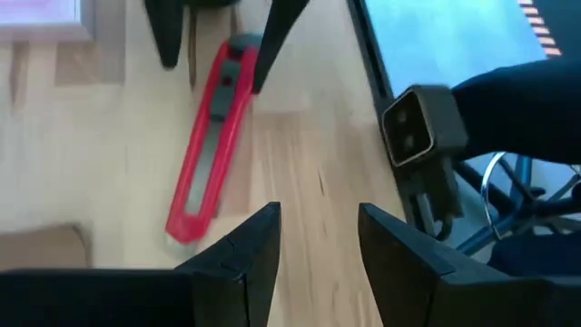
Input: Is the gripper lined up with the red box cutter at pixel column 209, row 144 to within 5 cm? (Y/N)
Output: N
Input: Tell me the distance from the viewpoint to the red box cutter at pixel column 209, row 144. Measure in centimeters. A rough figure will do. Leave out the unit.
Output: 20
